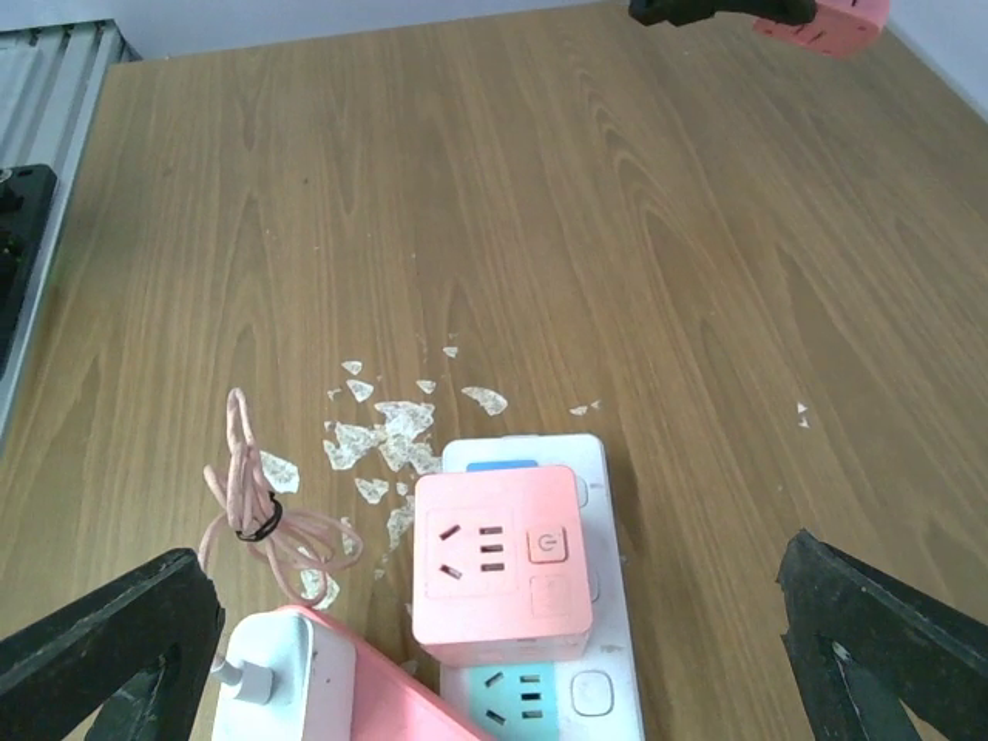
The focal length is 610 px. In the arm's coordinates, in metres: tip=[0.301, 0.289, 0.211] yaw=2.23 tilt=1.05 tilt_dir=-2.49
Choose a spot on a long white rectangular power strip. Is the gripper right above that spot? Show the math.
Long white rectangular power strip: pixel (584, 698)
Spot straight below the gripper: (500, 698)
Error right in the image ≈ 0.033 m
Error up in the image ≈ 0.000 m
Image right, in the arm's axes = (cos(yaw), sin(yaw)) = (cos(2.23), sin(2.23)) = (-0.612, 0.790)
Image up, in the arm's axes = (-sin(yaw), cos(yaw)) = (-0.790, -0.612)
Move = error right × image right + error up × image up = 0.033 × (-0.612, 0.790) + 0.000 × (-0.790, -0.612) = (-0.020, 0.026) m
Target = tip + move = (0.301, 0.289) + (-0.020, 0.026) = (0.281, 0.315) m
Distance to move = √((-0.020)² + 0.026²) = 0.033 m
Lined up (within 0.02 m)? 0.033 ≥ 0.02, so no
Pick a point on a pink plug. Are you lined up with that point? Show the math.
Pink plug: pixel (845, 27)
Spot straight below the gripper: (500, 698)
Error right in the image ≈ 0.203 m
Error up in the image ≈ 0.329 m
Image right, in the arm's axes = (cos(yaw), sin(yaw)) = (cos(2.23), sin(2.23)) = (-0.612, 0.790)
Image up, in the arm's axes = (-sin(yaw), cos(yaw)) = (-0.790, -0.612)
Move = error right × image right + error up × image up = 0.203 × (-0.612, 0.790) + 0.329 × (-0.790, -0.612) = (-0.384, -0.041) m
Target = tip + move = (0.301, 0.289) + (-0.384, -0.041) = (-0.083, 0.248) m
Distance to move = √((-0.384)² + (-0.041)²) = 0.386 m
Lined up (within 0.02 m)? 0.386 ≥ 0.02, so no
